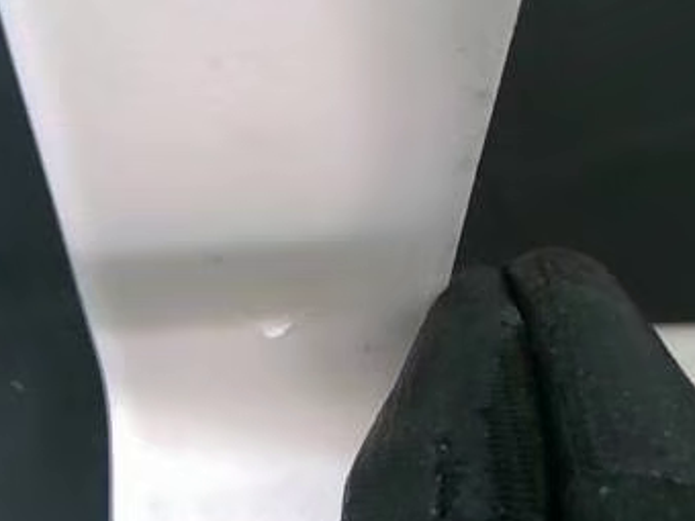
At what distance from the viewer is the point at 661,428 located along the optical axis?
2.42 inches

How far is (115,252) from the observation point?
0.290ft

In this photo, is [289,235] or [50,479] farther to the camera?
[50,479]

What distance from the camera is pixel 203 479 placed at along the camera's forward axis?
12.5 centimetres

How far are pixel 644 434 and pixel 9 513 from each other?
11.7 cm

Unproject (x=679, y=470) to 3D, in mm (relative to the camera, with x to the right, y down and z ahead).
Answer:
(24, 15, 58)

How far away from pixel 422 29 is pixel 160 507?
8.9cm

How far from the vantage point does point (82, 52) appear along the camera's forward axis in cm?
7.1

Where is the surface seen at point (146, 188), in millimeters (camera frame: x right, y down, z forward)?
(-19, -7, 80)

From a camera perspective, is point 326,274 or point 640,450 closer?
point 640,450

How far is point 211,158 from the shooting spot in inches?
3.04

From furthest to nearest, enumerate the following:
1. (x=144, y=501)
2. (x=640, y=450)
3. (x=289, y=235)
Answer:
1. (x=144, y=501)
2. (x=289, y=235)
3. (x=640, y=450)

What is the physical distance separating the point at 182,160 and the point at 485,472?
3.9 cm

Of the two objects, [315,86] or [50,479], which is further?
[50,479]

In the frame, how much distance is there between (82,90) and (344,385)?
4.9 cm

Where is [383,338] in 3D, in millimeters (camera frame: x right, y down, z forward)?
(4, 9, 96)

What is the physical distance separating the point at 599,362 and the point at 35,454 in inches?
4.49

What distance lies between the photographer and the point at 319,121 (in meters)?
0.074

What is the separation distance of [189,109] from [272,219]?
0.048 feet

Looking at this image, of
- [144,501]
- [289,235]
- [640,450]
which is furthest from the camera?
[144,501]

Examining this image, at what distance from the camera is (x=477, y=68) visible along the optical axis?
72 mm

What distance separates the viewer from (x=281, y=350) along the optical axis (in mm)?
101

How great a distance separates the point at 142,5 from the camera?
0.068 metres
